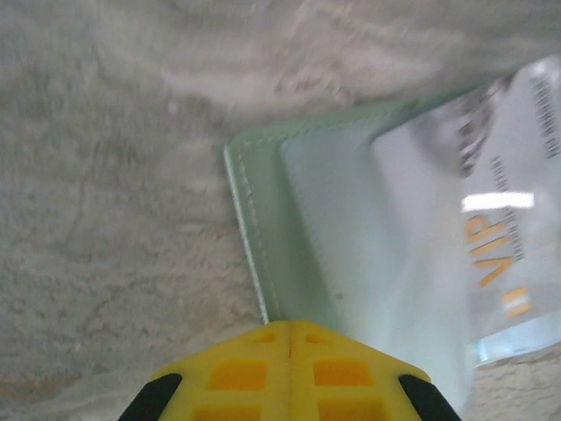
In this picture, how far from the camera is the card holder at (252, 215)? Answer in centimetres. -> 9.3 cm or so.
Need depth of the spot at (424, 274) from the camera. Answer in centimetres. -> That's 10.0 cm.
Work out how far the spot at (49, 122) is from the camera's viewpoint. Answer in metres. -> Its depth is about 0.076 m.
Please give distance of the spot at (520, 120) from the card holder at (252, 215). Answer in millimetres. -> Looks like 81 mm.
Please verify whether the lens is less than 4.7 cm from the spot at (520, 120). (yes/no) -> No.
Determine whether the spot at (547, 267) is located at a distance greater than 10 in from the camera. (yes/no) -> No.
